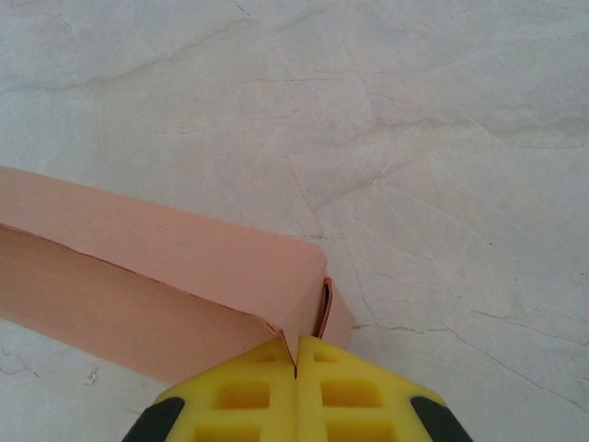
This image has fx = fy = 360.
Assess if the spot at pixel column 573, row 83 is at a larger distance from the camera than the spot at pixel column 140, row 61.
no
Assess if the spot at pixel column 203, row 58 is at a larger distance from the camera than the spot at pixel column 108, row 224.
yes
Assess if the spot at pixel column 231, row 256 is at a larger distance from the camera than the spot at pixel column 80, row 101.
no
